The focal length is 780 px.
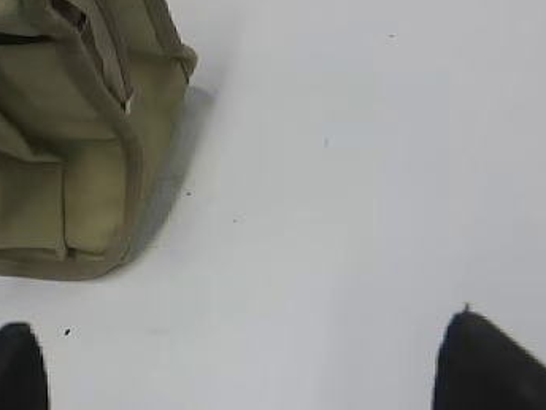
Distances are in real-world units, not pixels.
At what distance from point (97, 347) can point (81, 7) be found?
0.539 ft

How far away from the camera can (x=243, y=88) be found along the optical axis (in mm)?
475

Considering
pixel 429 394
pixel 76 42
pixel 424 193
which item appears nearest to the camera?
pixel 76 42

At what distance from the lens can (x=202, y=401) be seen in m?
0.356

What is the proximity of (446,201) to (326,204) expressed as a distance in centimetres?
6.3

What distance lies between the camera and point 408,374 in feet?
1.165

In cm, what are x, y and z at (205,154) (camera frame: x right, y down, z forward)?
(-3.9, -2.9, 44.6)

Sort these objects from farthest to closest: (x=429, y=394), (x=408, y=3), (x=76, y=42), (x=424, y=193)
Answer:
(x=408, y=3) > (x=424, y=193) > (x=429, y=394) > (x=76, y=42)

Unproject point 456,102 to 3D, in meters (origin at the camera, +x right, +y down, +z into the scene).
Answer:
(0.105, -0.059, 0.452)

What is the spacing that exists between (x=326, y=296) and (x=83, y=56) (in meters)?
0.164

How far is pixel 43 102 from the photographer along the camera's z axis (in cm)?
32.9

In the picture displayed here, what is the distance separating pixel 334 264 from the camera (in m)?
0.394

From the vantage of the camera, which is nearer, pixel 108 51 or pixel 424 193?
pixel 108 51

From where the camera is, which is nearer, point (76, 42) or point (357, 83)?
point (76, 42)

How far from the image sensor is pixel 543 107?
1.456ft

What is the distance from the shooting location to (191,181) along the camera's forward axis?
1.427ft

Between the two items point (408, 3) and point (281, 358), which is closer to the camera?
point (281, 358)

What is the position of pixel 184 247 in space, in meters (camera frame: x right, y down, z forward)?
(-0.047, 0.022, 0.409)

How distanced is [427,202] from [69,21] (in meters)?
0.208

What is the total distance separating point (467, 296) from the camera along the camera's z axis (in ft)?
1.235

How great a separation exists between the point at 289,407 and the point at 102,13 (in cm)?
19.0

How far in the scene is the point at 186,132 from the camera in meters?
0.457

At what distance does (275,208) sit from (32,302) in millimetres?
135
